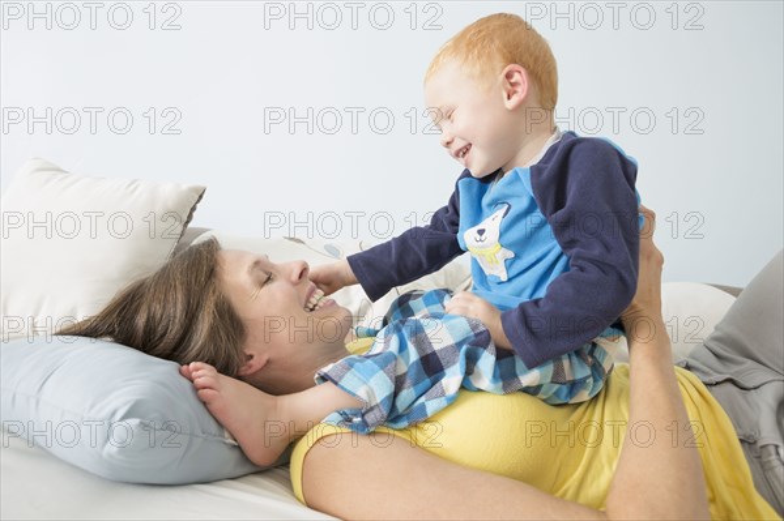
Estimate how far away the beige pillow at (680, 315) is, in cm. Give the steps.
Edges: (616, 361), (735, 297)
Real size ≈ 32.3 cm
Size in the image = √((735 − 616)² + (361 − 297)²) = 135 px
Focal length ≈ 830 px
Distance = focal length × real size / size in the image = 830 × 32.3 / 135 = 198.6 cm
